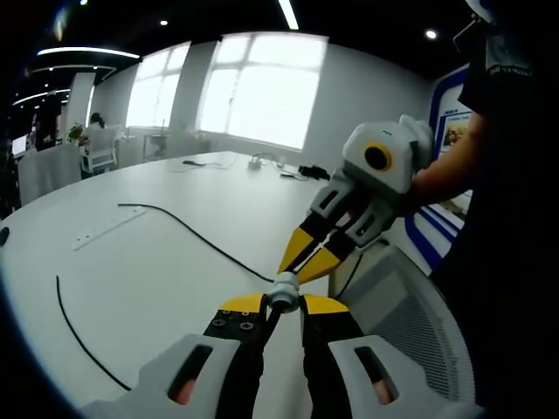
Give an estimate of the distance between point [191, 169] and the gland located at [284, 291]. 1.12 metres
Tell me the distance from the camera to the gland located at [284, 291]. 0.11 metres
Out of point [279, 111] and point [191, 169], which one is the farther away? point [279, 111]
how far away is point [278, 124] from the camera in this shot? 2.30 metres
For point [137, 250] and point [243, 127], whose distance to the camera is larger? point [243, 127]
